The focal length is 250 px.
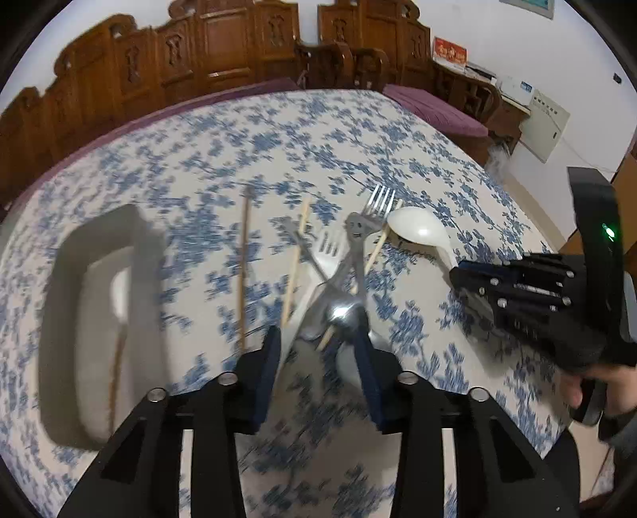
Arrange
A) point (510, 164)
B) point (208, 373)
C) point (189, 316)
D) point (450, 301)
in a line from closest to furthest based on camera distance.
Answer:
1. point (208, 373)
2. point (189, 316)
3. point (450, 301)
4. point (510, 164)

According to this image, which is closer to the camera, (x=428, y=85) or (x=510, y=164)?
(x=428, y=85)

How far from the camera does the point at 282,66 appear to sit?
0.856m

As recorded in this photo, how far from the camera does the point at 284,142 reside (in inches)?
13.06

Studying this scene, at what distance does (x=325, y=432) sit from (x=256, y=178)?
27.3cm

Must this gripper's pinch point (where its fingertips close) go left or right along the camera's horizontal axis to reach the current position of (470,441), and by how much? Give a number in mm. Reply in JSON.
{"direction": "right", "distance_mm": 46}

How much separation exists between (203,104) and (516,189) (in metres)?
1.901

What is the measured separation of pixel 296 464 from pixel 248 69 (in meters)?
1.310

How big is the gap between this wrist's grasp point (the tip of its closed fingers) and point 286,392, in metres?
0.058

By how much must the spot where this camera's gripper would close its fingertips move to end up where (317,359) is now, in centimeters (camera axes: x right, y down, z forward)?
(-0.1, 2.9, 3.8)

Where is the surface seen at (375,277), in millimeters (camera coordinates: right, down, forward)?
(50, 5, 210)

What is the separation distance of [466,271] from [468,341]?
61 mm

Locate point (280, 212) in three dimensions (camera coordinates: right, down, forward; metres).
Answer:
(-0.039, -0.060, 0.246)

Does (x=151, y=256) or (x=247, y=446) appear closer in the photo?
(x=247, y=446)

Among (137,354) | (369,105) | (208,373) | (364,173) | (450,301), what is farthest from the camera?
(369,105)

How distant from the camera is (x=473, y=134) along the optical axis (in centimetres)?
77.7

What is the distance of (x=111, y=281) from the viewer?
0.186m

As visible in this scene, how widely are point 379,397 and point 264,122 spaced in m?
0.447

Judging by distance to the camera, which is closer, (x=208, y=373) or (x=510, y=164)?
(x=208, y=373)

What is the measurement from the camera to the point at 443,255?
0.202 metres

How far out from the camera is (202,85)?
795mm

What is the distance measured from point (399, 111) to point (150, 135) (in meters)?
0.567

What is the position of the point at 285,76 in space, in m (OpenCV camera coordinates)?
(-0.157, -0.935, 0.898)

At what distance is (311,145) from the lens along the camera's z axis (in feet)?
1.079

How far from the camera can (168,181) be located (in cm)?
27.6

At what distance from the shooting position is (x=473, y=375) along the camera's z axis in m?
0.161

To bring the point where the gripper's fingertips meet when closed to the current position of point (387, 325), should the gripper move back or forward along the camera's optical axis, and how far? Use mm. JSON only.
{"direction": "forward", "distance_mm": 55}
